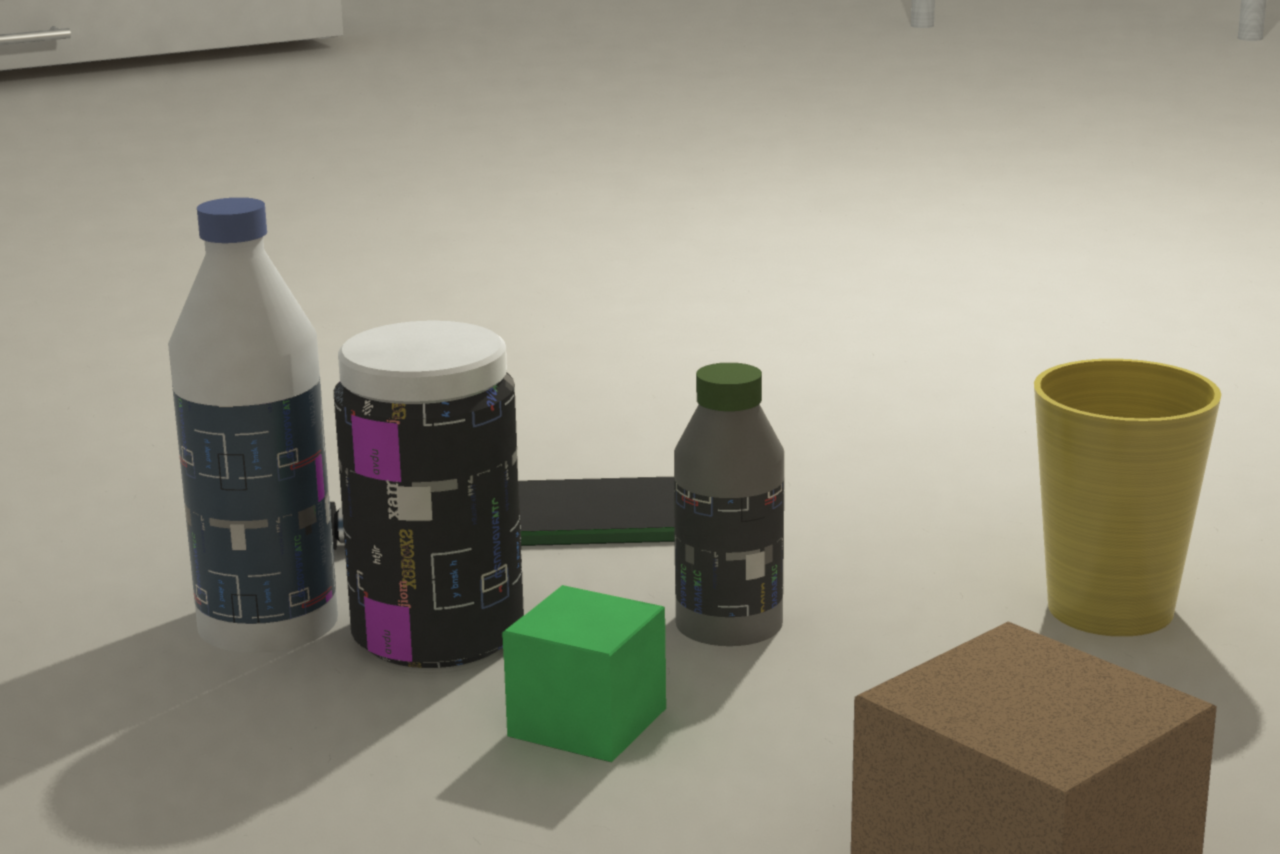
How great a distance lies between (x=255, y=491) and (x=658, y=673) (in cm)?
20.2

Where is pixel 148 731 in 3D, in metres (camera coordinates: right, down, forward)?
(-0.213, 0.132, 0.886)

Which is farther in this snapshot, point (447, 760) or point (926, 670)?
point (447, 760)

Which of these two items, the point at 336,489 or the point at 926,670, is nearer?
the point at 926,670

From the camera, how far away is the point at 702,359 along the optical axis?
1334 mm

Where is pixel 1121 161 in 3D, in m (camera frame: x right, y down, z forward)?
(0.427, -0.235, 1.817)

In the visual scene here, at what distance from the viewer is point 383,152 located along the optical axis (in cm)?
189.4

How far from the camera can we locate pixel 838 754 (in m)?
0.86

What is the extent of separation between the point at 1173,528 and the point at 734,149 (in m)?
1.01

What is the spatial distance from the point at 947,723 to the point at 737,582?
9.35 inches

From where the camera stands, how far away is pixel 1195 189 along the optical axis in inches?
67.79

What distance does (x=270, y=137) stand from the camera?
196.0cm

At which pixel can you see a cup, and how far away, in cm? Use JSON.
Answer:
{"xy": [1120, 488], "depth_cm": 92.0}

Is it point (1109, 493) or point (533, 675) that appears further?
point (1109, 493)

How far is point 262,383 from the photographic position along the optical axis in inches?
35.81

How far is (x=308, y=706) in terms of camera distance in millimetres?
905

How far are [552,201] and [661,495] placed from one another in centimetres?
66.2

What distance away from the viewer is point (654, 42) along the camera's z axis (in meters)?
2.39
